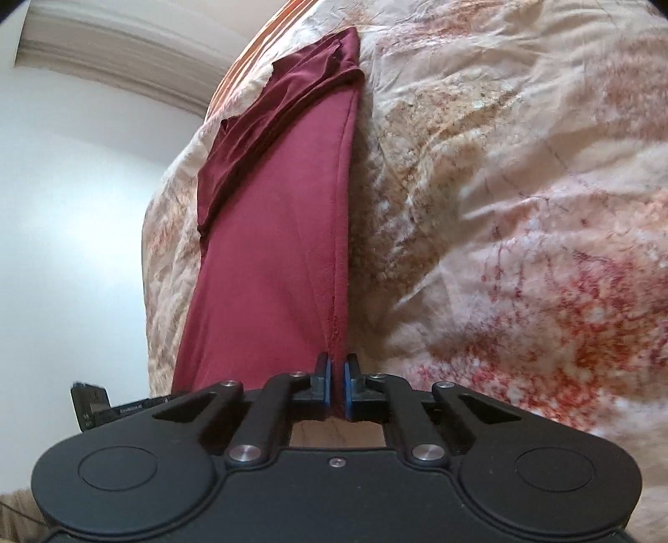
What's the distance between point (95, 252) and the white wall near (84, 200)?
14.7 in
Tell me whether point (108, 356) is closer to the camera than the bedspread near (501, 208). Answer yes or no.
no
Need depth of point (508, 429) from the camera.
2.4 in
